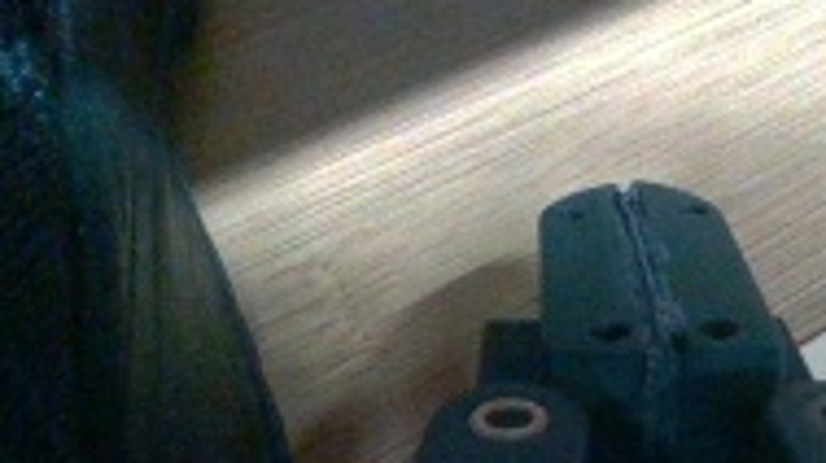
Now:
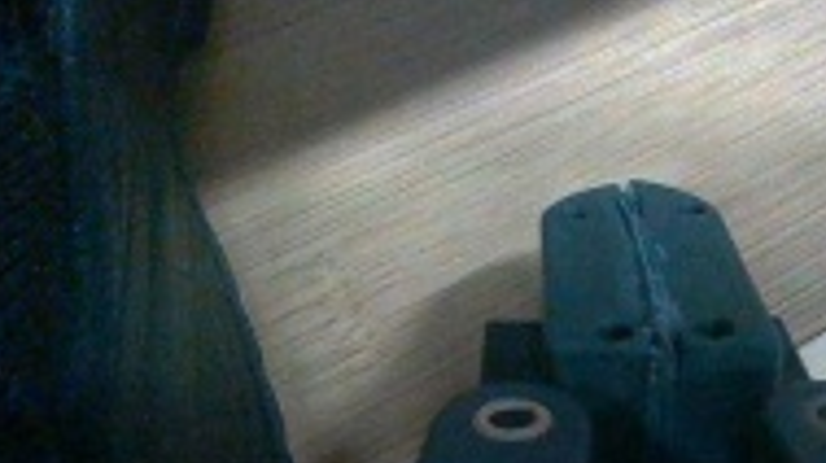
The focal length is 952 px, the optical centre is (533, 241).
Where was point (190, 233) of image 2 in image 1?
[188, 235]
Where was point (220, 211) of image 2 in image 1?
[215, 212]
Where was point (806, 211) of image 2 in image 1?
[803, 212]
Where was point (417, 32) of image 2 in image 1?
[410, 31]
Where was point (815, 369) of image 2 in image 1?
[816, 369]
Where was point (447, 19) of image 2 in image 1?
[441, 18]
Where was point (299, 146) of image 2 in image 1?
[293, 146]
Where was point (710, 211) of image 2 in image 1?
[711, 211]
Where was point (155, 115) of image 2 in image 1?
[147, 115]
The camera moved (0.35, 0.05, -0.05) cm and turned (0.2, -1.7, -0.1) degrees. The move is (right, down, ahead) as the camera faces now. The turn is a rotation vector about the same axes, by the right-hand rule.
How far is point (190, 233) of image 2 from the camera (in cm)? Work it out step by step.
Same point in image 1: (188, 235)
Lens distortion: small
Corrected for the turn = (188, 235) rotated by (-0.2, 1.7, 0.1) degrees = (220, 238)
Parallax in x = 220 - 190 = 30 px
Pixels from centre = 220 - 533 = -313 px
Depth = (focal length · move right - pixels from centre · move ahead) / parallax = (952 · 0.35 - (-313) · (-0.05)) / 30 = (333.2 - 15.65) / 30 = 317.55 / 30 = 10.6 cm
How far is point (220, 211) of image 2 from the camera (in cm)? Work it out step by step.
Same point in image 1: (215, 212)
Lens distortion: small
Corrected for the turn = (215, 212) rotated by (-0.2, 1.7, 0.1) degrees = (246, 215)
Parallax in x = 246 - 220 = 26 px
Pixels from centre = 246 - 533 = -287 px
Depth = (focal length · move right - pixels from centre · move ahead) / parallax = (952 · 0.35 - (-287) · (-0.05)) / 26 = (333.2 - 14.35) / 26 = 318.85 / 26 = 12.3 cm
